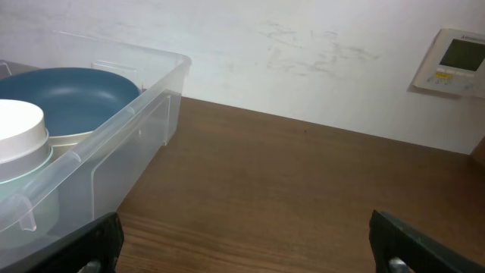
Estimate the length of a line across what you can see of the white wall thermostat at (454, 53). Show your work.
True size ≈ 13.1 cm
Opposite edges: (448, 93), (459, 31)
Size in the image = sqrt((459 - 448)^2 + (93 - 31)^2) = 63 px
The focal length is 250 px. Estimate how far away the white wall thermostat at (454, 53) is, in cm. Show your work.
Depth = focal length * true size / size in the image = 250 * 13.1 / 63 = 52.0 cm
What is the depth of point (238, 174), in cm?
39.6
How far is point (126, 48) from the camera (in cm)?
41.9
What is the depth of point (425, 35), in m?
0.51
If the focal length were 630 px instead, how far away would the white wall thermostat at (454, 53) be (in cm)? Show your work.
Depth = focal length * true size / size in the image = 630 * 13.1 / 63 = 131.0 cm
